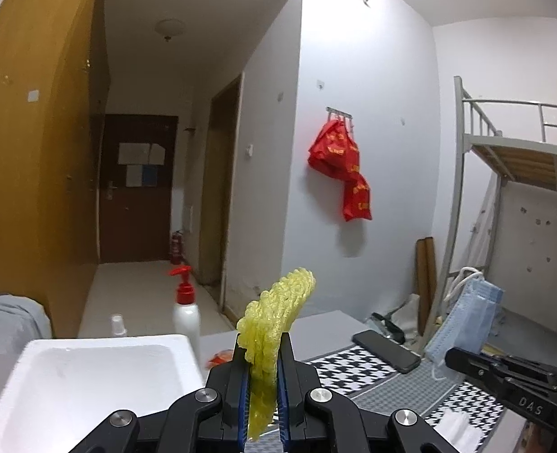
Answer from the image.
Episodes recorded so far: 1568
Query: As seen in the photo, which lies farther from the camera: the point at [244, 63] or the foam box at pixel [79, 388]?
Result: point at [244, 63]
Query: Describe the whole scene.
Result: A black gripper holds a yellow foam net above a table, with an open white box on the left and a white bottle with a red pump behind it. A black and white checkered surface and a dark flat object lie to the right. In the background are a metal bunk bed, pale walls with a red bag hanging up, and a hallway leading to a dark brown door.
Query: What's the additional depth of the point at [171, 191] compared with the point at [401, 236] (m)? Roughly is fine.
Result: 1.6
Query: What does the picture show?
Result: A black gripper holds a yellow foam net over a table in a room with a bunk bed and a hallway leading to a door.
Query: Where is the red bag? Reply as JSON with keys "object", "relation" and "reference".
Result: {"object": "red bag", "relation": "hanging on", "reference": "wall hooks"}
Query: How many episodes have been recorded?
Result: 1568 episodes have been recorded so far.
